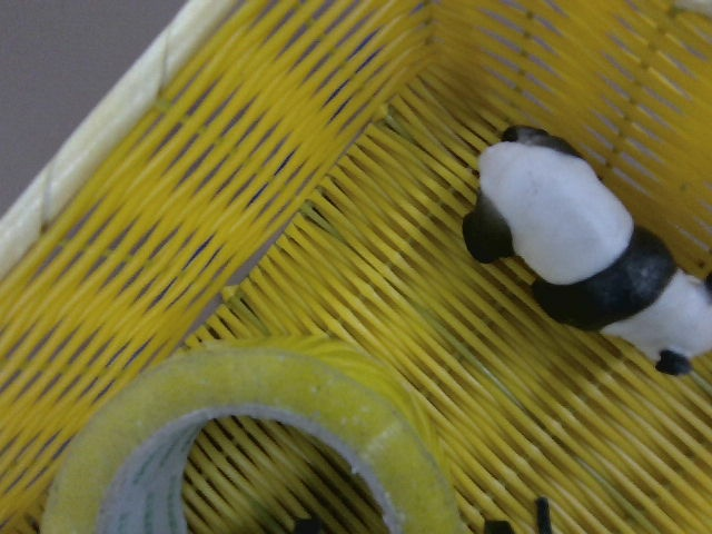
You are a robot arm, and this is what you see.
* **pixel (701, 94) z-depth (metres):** 0.13
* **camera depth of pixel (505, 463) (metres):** 0.17
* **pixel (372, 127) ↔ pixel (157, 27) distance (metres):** 0.10
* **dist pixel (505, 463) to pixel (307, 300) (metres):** 0.09
